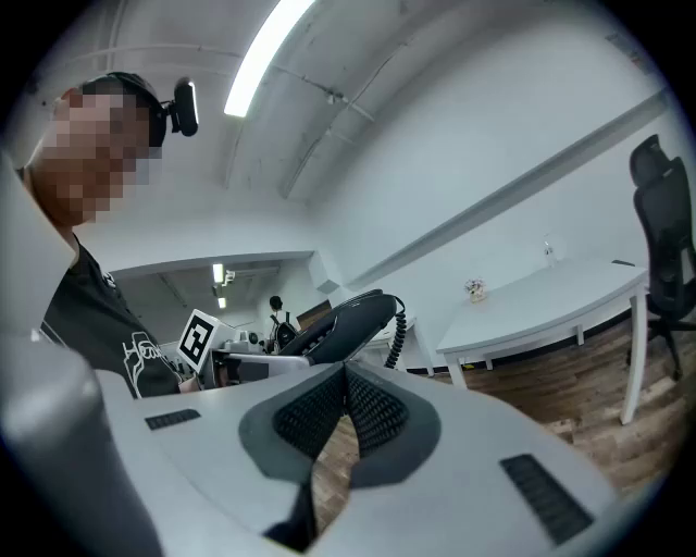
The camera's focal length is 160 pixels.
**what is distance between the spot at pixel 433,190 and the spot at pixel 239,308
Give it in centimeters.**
609.0

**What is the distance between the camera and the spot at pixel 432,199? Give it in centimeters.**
132.3

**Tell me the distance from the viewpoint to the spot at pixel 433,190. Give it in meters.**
1.300

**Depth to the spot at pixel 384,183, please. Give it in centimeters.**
163.5

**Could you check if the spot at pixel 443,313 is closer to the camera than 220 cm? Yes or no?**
Yes

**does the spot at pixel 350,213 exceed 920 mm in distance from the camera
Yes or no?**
Yes

